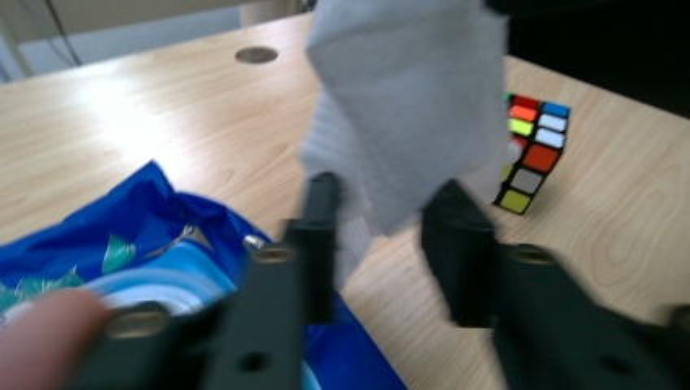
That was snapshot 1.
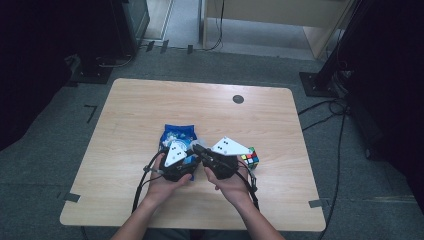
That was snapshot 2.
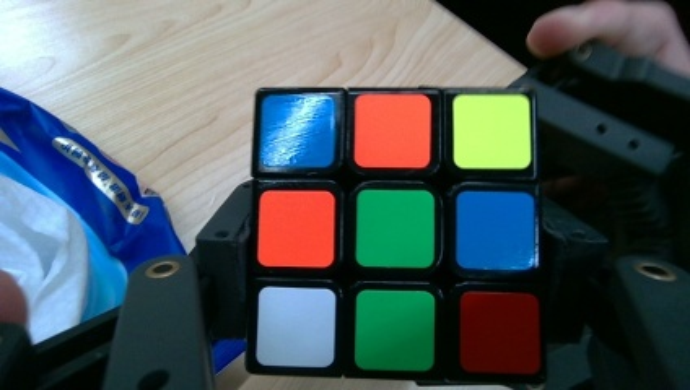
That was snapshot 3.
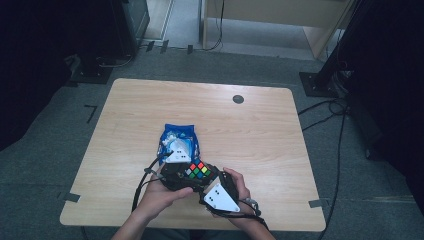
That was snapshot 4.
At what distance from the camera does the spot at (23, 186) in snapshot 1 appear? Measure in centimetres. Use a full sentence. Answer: The spot at (23, 186) in snapshot 1 is at a depth of 23.6 cm.
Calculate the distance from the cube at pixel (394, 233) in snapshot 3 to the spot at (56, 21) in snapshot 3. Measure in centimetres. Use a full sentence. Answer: The direct distance between the cube at pixel (394, 233) in snapshot 3 and the spot at (56, 21) in snapshot 3 works out to 29.2 cm.
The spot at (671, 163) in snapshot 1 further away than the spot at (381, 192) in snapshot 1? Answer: yes
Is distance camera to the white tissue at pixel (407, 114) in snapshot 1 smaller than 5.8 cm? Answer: no
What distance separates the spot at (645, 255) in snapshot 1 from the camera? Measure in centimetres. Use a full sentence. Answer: The z-distance from the camera to the spot at (645, 255) in snapshot 1 is 22.0 cm.
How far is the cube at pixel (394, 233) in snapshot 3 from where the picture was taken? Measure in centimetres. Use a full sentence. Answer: Along the camera's viewing axis, the cube at pixel (394, 233) in snapshot 3 is 7.0 cm out.
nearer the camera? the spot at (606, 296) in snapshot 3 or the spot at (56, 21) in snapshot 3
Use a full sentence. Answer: For the spot at (606, 296) in snapshot 3 versus the spot at (56, 21) in snapshot 3, closer to the camera is the spot at (606, 296) in snapshot 3.
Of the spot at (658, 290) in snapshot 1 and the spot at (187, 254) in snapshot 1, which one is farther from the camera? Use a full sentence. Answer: Depth comparison of the spot at (187, 254) in snapshot 1 and the spot at (658, 290) in snapshot 1: the farther is the spot at (658, 290) in snapshot 1.
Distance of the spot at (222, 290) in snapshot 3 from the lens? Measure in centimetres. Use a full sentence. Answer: The spot at (222, 290) in snapshot 3 lies at roughly 7.2 cm from the camera.
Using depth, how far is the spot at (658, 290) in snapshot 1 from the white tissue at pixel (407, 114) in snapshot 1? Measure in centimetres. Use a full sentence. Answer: Going straight from the spot at (658, 290) in snapshot 1 to the white tissue at pixel (407, 114) in snapshot 1 covers 20.4 cm.
